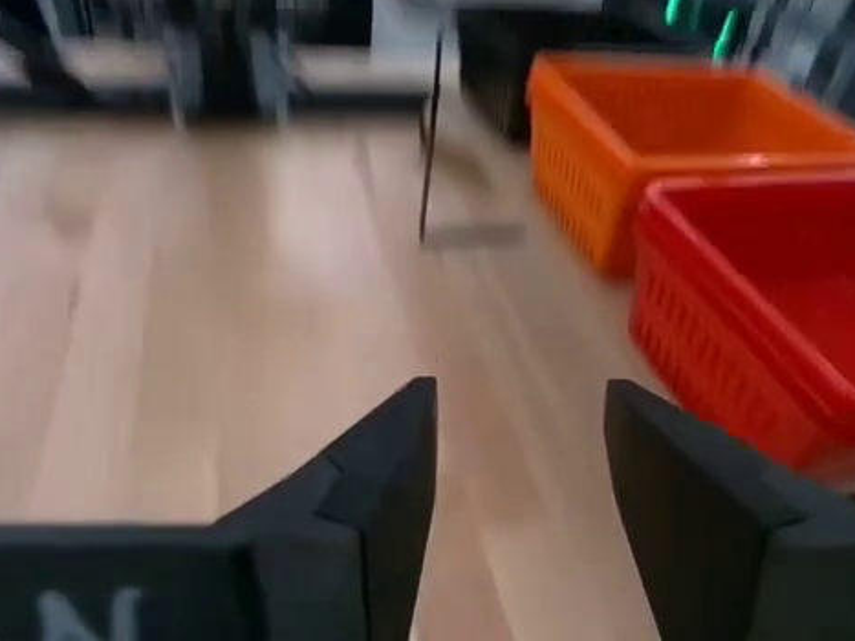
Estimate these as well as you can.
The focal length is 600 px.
How far is the orange basket at <638, 118> from the end of the gripper fingers?
A. 0.654 meters
B. 0.299 meters
B.

